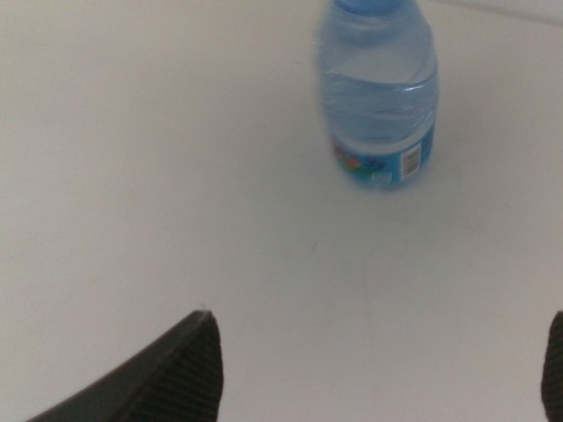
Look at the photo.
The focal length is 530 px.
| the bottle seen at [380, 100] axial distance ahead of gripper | 0.172 m |
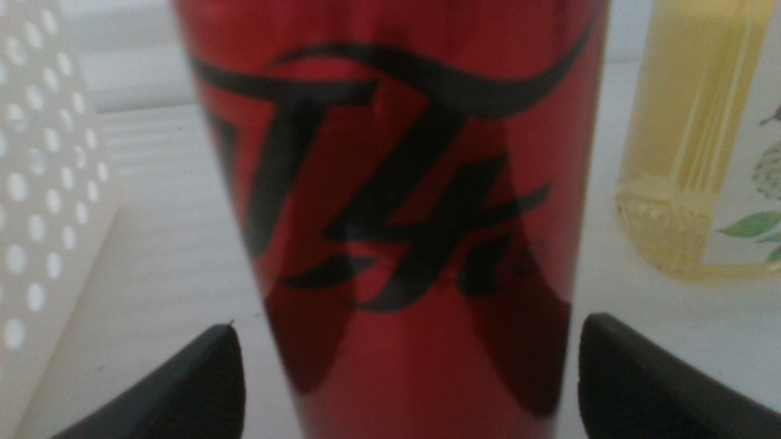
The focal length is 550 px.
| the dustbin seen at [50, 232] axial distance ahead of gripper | 0.086 m |
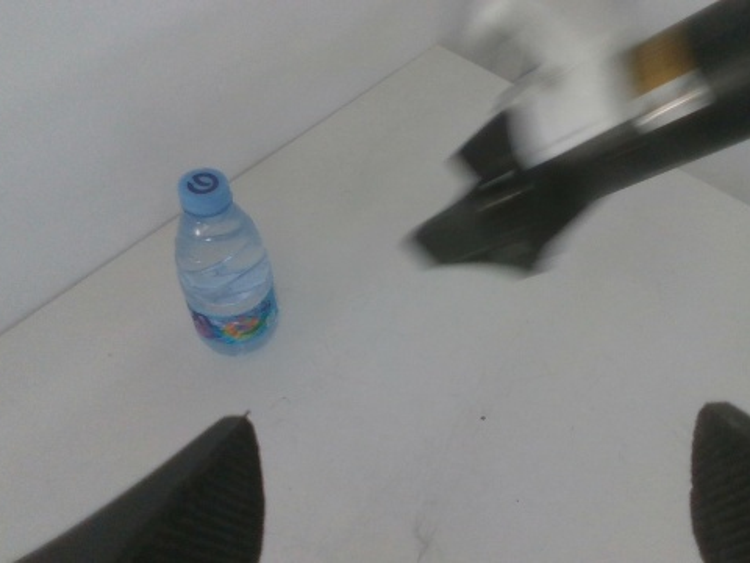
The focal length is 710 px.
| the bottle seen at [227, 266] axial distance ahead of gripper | 0.360 m |
